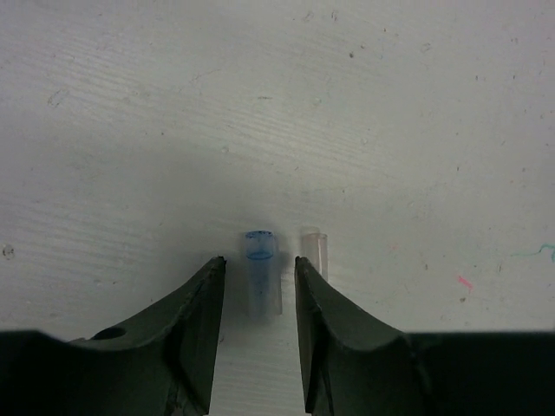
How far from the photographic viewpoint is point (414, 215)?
6.81 inches

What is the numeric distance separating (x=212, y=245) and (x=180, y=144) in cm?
4.6

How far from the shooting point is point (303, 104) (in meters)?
0.15

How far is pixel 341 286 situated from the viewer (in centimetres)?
16.8

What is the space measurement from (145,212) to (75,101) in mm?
50

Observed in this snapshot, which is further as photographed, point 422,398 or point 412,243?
point 412,243

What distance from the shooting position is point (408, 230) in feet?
0.57

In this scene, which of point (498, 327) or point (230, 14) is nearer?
point (230, 14)

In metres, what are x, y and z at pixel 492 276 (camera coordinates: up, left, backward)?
(-0.037, -0.119, -0.191)

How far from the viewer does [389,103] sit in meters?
0.16

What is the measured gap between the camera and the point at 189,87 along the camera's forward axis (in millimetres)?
139

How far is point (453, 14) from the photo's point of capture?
164mm

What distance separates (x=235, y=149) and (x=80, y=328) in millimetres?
100

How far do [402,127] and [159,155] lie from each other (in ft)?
0.38

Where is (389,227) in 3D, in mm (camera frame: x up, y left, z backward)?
(-8, -54, -170)

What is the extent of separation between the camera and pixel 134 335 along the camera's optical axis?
2.82 inches

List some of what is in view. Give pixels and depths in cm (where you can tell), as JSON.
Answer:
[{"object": "short clear tube", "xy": [313, 250]}, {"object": "table", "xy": [261, 105], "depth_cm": 14.7}]

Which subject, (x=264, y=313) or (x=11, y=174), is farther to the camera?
(x=264, y=313)
